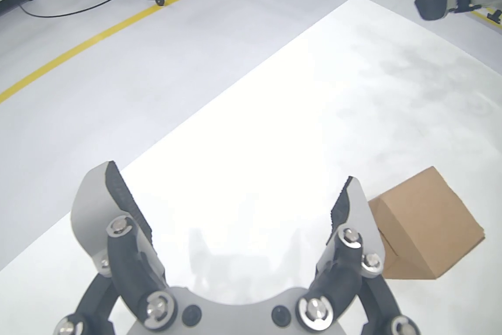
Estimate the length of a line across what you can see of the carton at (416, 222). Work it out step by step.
Physical span ≈ 8.2 cm
Opposite edges: (396, 186), (444, 272)
Span in the image = √((444 - 396)² + (272 - 186)²) = 98 px
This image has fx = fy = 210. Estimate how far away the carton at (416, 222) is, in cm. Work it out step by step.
Depth = focal length · physical span / span in the image = 210 · 8.2 / 98 = 17.6 cm
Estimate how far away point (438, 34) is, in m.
1.553
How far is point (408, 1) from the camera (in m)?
1.770
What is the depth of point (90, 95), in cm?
118.3
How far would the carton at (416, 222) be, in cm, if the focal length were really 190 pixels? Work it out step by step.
Depth = focal length · physical span / span in the image = 190 · 8.2 / 98 = 15.9 cm
